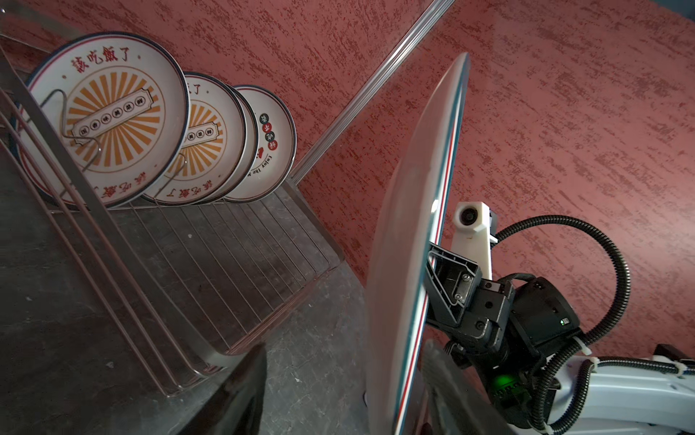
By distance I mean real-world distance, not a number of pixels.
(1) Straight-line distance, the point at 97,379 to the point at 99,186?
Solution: 162 mm
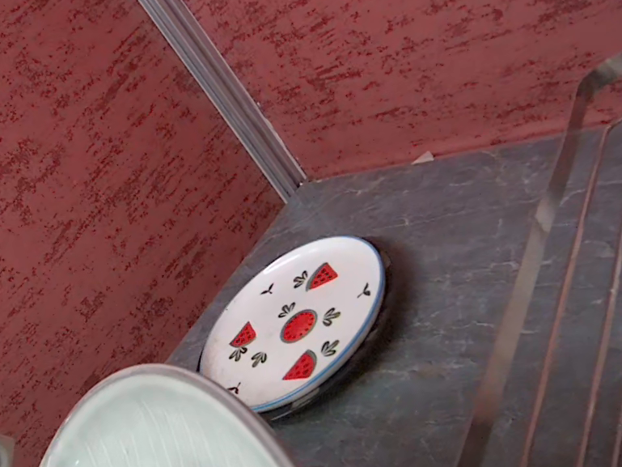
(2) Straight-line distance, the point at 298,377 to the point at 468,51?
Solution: 336 mm
